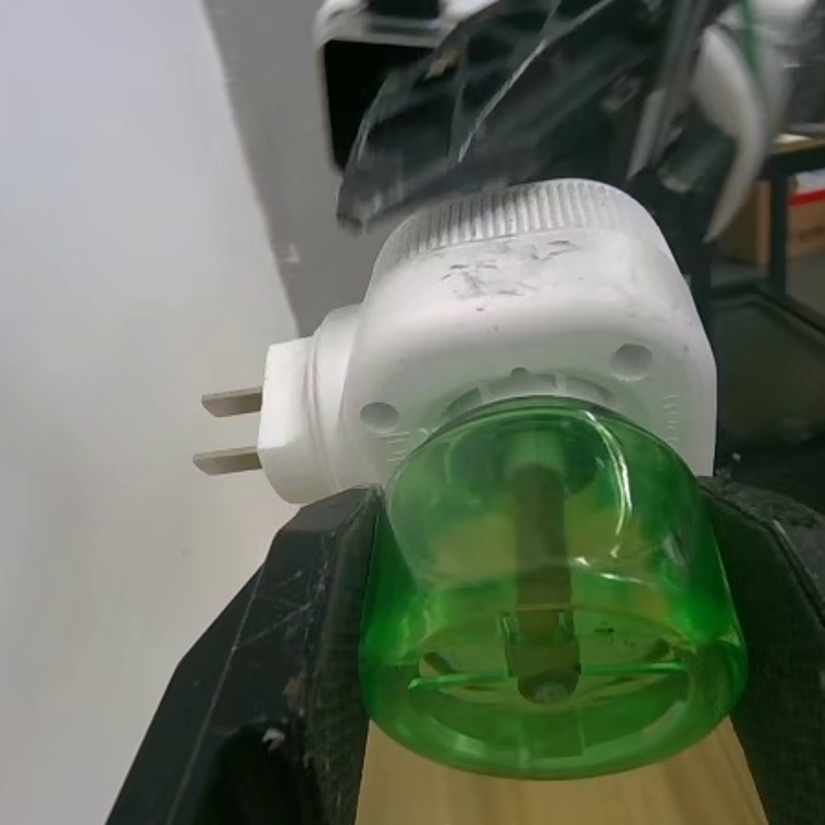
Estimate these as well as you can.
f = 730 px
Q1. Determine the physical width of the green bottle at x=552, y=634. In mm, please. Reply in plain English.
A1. The real-world width of the green bottle at x=552, y=634 is close to 39 mm.

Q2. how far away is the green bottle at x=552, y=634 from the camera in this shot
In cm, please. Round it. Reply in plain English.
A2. The green bottle at x=552, y=634 sits 7 cm from the camera.

